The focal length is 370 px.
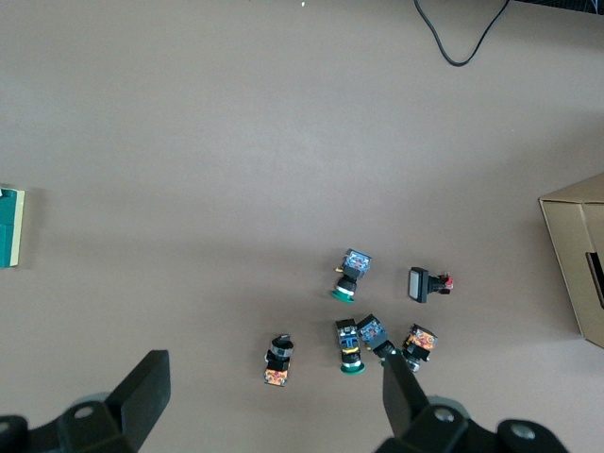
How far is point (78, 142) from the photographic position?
1.823 feet

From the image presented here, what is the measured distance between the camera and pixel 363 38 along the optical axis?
544 millimetres

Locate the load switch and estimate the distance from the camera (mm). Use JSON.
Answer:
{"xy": [12, 228], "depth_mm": 551}

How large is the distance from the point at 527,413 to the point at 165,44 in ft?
2.70

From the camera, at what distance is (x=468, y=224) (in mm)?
570

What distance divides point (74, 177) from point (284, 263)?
0.35m

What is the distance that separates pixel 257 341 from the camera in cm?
58.6

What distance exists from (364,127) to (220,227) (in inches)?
10.63

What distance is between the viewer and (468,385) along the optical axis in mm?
594

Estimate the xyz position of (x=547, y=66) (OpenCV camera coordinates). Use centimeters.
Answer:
(37.0, -24.6, 54.9)

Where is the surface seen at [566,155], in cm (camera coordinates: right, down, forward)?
(40.7, -11.3, 56.1)

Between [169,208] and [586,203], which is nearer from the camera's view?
[586,203]

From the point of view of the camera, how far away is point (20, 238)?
0.57 meters

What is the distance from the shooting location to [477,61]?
548mm

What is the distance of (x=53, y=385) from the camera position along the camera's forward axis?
59.1cm

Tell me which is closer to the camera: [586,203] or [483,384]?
[586,203]

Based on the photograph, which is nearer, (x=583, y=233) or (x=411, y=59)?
(x=583, y=233)

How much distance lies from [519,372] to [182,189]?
617 mm
